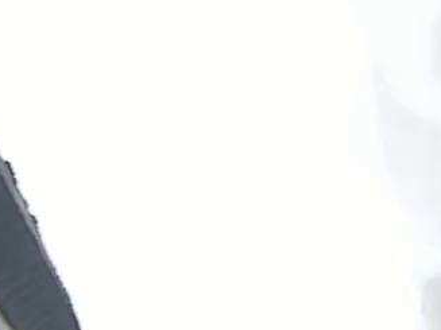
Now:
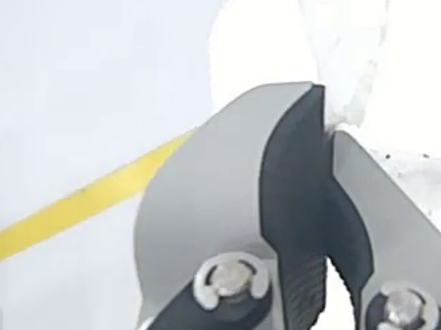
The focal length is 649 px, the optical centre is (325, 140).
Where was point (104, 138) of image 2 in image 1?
out of view
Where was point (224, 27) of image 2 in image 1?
out of view
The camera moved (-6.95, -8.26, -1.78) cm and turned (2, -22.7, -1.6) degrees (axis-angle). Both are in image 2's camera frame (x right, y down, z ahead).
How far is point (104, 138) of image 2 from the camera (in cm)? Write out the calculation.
Match in image 1: out of view, so can't triangulate
Estimated depth ≈ 177.5 cm
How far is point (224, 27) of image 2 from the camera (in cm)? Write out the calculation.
Match in image 1: out of view, so can't triangulate
Estimated depth ≈ 68.0 cm
